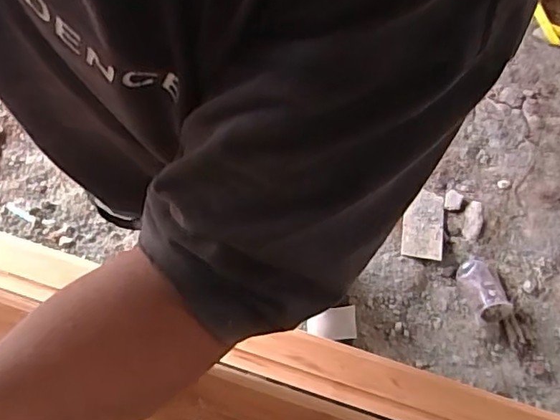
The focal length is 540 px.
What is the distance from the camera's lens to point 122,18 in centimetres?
20.0

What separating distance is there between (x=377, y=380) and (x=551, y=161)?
2.642ft

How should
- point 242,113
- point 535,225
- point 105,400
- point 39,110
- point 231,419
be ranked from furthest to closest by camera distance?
point 535,225 → point 39,110 → point 231,419 → point 105,400 → point 242,113

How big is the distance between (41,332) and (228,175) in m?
0.11

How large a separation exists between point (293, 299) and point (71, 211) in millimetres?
1184

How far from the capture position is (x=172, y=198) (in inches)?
9.68

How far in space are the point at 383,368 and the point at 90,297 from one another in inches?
37.57

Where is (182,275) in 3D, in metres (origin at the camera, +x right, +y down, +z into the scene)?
(-0.045, 0.031, 0.257)

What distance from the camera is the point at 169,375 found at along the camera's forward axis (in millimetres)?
240

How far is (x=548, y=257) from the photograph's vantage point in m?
1.31

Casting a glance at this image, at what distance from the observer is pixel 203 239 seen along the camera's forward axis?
0.803 feet

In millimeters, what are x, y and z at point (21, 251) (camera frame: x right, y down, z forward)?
(-591, 98, 1283)

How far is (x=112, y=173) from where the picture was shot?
431 millimetres

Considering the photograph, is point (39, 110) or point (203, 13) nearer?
point (203, 13)

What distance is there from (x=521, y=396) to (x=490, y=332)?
155mm

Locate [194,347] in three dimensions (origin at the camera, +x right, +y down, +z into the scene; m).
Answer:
(-0.038, 0.063, 0.247)

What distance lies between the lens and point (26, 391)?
0.748 feet

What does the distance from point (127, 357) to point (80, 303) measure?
0.04 meters

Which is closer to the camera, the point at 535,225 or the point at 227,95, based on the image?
the point at 227,95

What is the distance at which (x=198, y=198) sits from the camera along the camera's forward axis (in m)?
0.24

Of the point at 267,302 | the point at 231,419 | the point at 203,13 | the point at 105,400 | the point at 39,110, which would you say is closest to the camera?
the point at 203,13

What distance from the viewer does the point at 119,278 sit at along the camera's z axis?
263 millimetres

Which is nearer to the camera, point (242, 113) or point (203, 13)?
point (203, 13)
